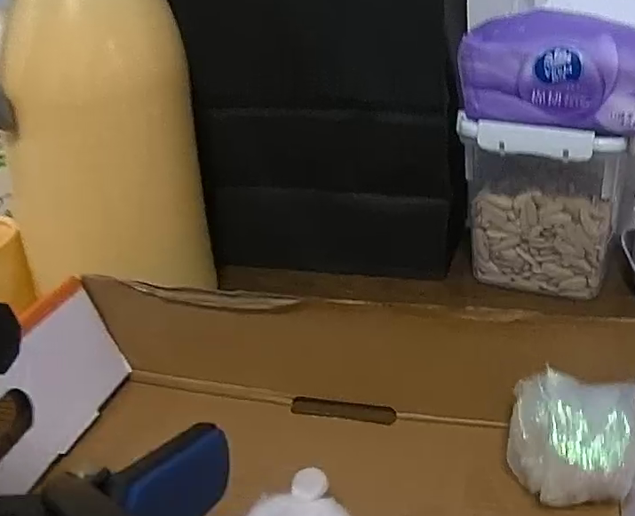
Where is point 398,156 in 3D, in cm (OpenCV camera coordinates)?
(5.7, -7.3, 47.0)

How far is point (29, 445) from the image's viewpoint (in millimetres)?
318

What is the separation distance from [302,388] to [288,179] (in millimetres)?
199

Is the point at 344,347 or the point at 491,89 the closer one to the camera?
the point at 344,347

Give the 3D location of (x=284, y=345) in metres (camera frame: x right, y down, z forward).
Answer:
(-0.018, 0.047, 0.354)

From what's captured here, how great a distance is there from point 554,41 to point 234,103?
0.25m

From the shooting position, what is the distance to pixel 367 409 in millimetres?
352

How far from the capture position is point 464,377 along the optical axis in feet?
1.07

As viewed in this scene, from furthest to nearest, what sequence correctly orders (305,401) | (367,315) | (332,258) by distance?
(332,258), (305,401), (367,315)

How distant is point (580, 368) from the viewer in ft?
0.99

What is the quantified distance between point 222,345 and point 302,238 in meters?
0.17

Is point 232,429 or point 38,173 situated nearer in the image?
point 232,429

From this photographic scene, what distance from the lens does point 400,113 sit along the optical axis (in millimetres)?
456

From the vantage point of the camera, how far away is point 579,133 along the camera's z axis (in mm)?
387

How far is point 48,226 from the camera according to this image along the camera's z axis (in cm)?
41.3

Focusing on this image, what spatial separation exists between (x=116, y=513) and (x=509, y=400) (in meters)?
0.28

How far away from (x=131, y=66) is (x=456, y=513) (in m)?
0.31

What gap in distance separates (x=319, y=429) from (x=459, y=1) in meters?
0.30

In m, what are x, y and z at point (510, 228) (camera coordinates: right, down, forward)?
(0.134, -0.021, 0.447)

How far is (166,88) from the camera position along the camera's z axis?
412 mm

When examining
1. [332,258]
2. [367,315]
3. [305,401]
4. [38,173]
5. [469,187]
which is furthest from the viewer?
[332,258]

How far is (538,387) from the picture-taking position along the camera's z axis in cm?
26.4

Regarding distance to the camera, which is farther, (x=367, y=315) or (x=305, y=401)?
(x=305, y=401)
